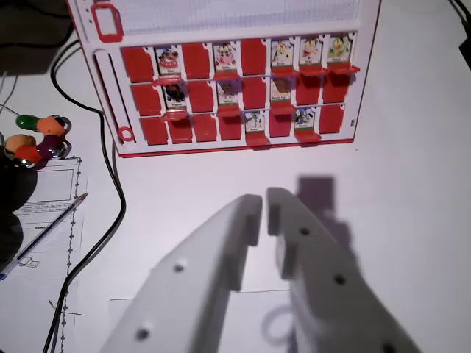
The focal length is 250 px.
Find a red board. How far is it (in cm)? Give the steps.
Location: (146, 97)
Opposite edges: (145, 84), (147, 115)
Apparent size = sqrt((147 - 145)^2 + (115 - 84)^2) = 31 px
True size: about 3.7 cm
Distance from the camera = focal length * true size / apparent size = 250 * 3.7 / 31 = 29.8 cm
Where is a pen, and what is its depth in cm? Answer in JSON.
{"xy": [74, 205], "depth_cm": 33.3}
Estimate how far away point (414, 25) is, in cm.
40.1
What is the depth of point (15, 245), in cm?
32.1
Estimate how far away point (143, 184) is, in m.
0.338
